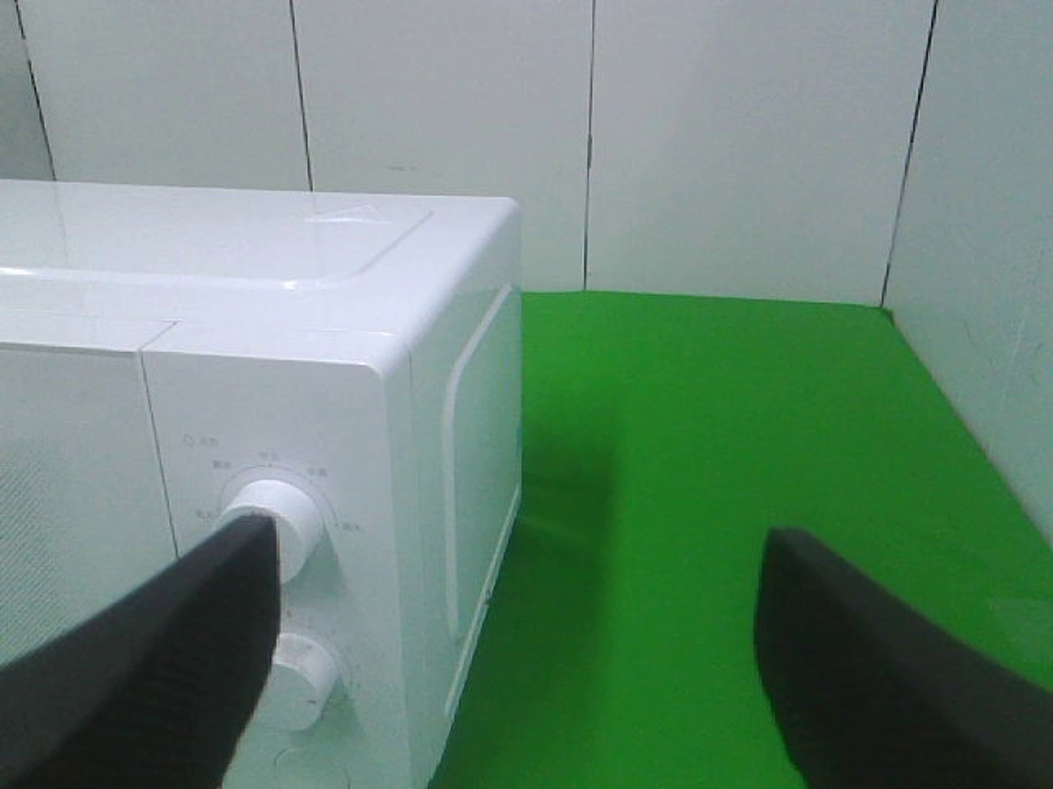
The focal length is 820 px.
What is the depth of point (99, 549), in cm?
34.1
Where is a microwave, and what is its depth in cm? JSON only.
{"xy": [298, 357], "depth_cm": 29.6}
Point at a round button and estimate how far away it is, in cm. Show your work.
Pixel: (280, 500)
Endpoints: (241, 488), (310, 553)
Apparent size = √((310 − 241)² + (553 − 488)²) = 95 px
Actual size ≈ 3.6 cm
Distance from the camera = focal length × actual size ÷ apparent size = 820 × 3.6 ÷ 95 = 31.1 cm
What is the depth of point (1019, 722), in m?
0.074
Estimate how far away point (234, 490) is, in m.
0.319
